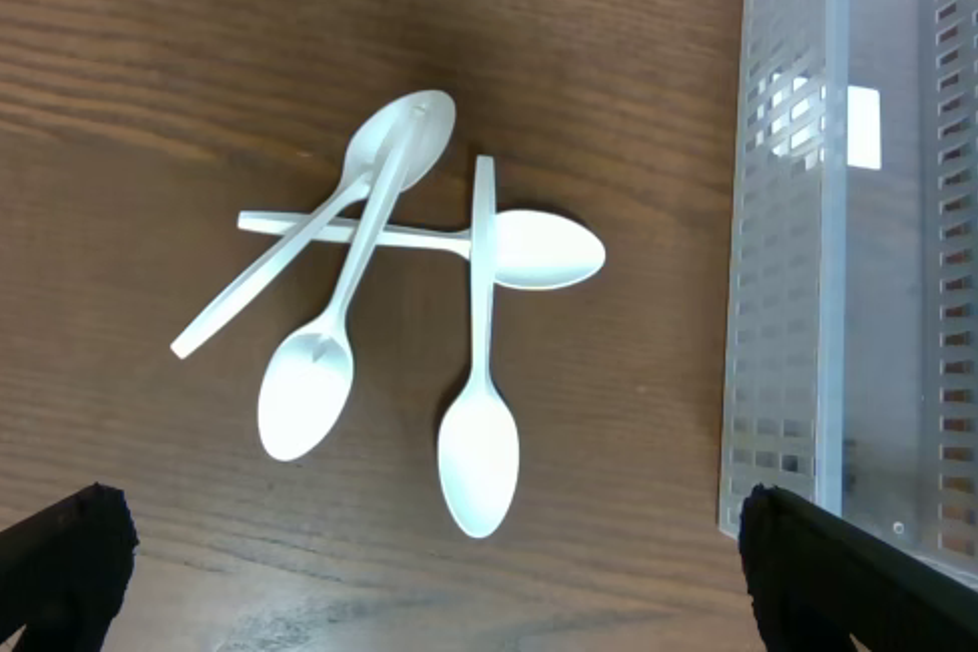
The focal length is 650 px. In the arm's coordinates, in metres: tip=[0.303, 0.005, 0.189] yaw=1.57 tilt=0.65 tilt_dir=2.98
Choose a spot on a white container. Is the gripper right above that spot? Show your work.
White container: pixel (894, 388)
Where the gripper would land: (372, 449)
Error right in the image ≈ 0.256 m
Error up in the image ≈ 0.030 m
Image right, in the arm's axes = (cos(yaw), sin(yaw)) = (cos(1.57), sin(1.57)) = (0.001, 1.000)
Image up, in the arm's axes = (-sin(yaw), cos(yaw)) = (-1.000, 0.001)
Move = error right · image right + error up · image up = 0.256 · (0.001, 1.000) + 0.030 · (-1.000, 0.001) = (-0.030, 0.256) m
New position = tip + move = (0.303, 0.005) + (-0.030, 0.256) = (0.273, 0.261) m
Length of the move = √((-0.030)² + 0.256²) = 0.258 m
Lined up (within 0.02 m)? 0.258 ≥ 0.02, so no
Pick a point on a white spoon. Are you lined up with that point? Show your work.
White spoon: pixel (475, 432)
Where the gripper would land: (372, 449)
Error right in the image ≈ 0.045 m
Error up in the image ≈ 0.009 m
Image right, in the arm's axes = (cos(yaw), sin(yaw)) = (cos(1.57), sin(1.57)) = (0.001, 1.000)
Image up, in the arm's axes = (-sin(yaw), cos(yaw)) = (-1.000, 0.001)
Move = error right · image right + error up · image up = 0.045 · (0.001, 1.000) + 0.009 · (-1.000, 0.001) = (-0.009, 0.045) m
New position = tip + move = (0.303, 0.005) + (-0.009, 0.045) = (0.294, 0.050) m
Length of the move = √((-0.009)² + 0.045²) = 0.046 m
Lined up (within 0.02 m)? 0.046 ≥ 0.02, so no
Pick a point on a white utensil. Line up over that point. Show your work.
White utensil: pixel (365, 157)
Where the gripper would land: (372, 449)
Error right in the image ≈ -0.006 m
Error up in the image ≈ 0.133 m
Image right, in the arm's axes = (cos(yaw), sin(yaw)) = (cos(1.57), sin(1.57)) = (0.001, 1.000)
Image up, in the arm's axes = (-sin(yaw), cos(yaw)) = (-1.000, 0.001)
Move = error right · image right + error up · image up = -0.006 · (0.001, 1.000) + 0.133 · (-1.000, 0.001) = (-0.133, -0.006) m
New position = tip + move = (0.303, 0.005) + (-0.133, -0.006) = (0.170, -0.001) m
Length of the move = √((-0.133)² + (-0.006)²) = 0.133 m
Lined up before moving (within 0.02 m)? 0.133 ≥ 0.02, so no
